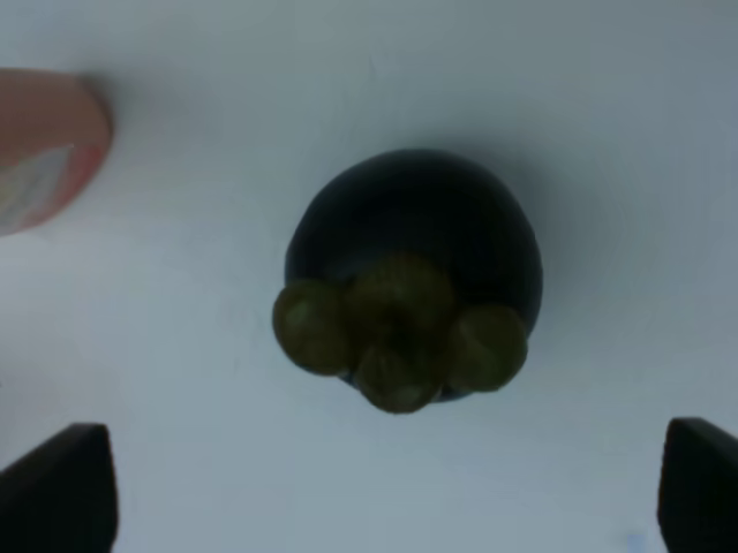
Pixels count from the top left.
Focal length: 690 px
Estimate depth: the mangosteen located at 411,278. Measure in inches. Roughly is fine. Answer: 6 in
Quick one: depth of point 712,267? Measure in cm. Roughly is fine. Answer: 20 cm
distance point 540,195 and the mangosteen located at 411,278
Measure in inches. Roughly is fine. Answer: 3 in
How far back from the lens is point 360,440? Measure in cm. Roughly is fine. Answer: 22 cm
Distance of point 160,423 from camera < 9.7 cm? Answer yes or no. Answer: no
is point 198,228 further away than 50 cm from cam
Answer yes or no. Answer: no
